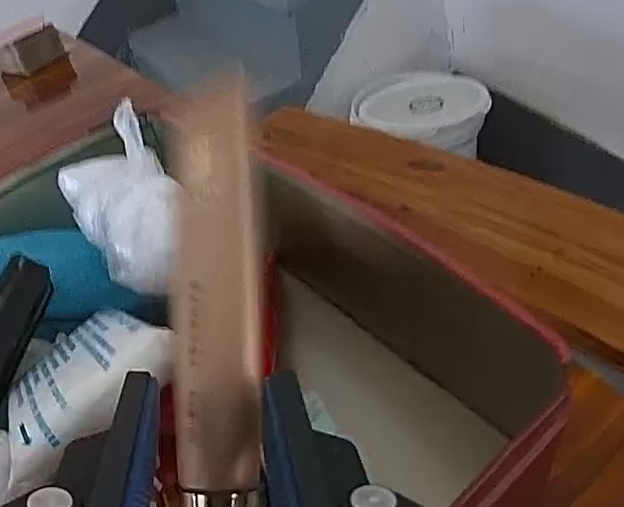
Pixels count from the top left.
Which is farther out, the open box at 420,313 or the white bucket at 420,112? The white bucket.
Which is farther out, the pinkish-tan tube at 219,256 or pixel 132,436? The pinkish-tan tube at 219,256.
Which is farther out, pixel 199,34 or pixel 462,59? Pixel 199,34.
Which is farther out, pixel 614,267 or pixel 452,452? Pixel 614,267.
